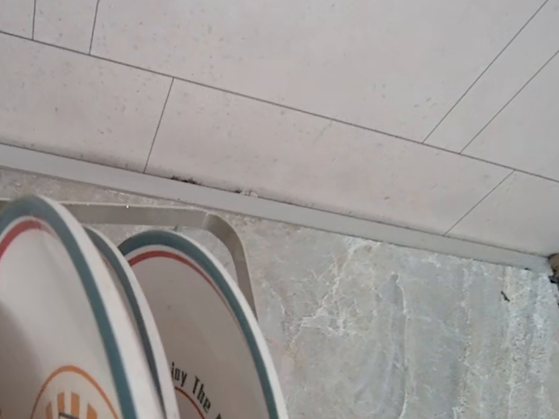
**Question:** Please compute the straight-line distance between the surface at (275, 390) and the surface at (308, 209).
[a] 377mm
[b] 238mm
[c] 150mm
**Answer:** a

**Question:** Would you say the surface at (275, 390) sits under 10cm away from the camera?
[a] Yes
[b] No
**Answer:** b

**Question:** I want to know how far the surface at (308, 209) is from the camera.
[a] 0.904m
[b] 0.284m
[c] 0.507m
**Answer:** c

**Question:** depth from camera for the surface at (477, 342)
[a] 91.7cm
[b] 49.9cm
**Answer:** b

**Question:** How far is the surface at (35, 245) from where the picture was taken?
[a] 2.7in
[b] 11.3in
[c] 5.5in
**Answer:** c

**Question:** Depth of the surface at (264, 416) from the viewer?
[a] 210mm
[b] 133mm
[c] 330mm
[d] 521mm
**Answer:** b

